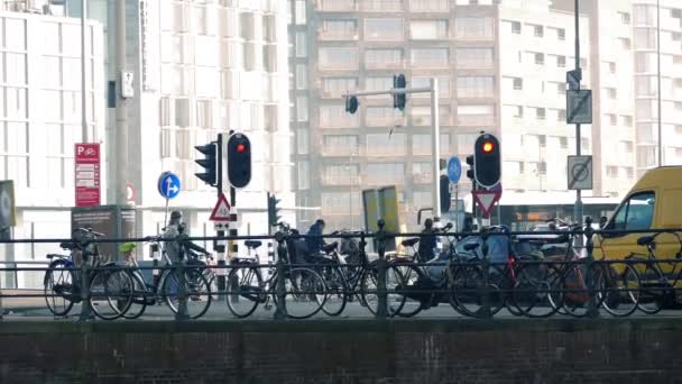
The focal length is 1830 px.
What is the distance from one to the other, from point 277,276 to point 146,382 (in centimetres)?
213

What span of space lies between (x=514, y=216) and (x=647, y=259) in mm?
55408

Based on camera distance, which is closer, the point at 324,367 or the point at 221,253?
the point at 324,367

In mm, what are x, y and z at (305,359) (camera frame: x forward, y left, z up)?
(20078, 387, -1836)

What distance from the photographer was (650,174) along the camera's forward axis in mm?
26078

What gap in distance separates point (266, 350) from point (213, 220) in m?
11.9

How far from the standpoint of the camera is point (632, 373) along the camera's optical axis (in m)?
19.8

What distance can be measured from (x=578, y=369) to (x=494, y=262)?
95.9 inches

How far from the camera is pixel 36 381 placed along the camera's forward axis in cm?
2031

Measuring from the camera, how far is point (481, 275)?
68.7 ft

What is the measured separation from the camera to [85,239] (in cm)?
2172

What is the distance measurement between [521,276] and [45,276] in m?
6.45

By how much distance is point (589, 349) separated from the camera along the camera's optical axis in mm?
19953

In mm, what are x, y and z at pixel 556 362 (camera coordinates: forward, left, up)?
(19891, -2342, -1843)

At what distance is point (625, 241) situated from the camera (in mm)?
25016

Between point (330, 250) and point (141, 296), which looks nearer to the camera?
point (141, 296)

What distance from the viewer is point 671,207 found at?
1003 inches

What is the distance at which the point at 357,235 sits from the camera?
20.9 metres

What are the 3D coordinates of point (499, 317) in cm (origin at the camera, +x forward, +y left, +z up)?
(2120, -184, -145)

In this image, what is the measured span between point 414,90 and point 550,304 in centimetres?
3353

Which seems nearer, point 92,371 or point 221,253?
point 92,371
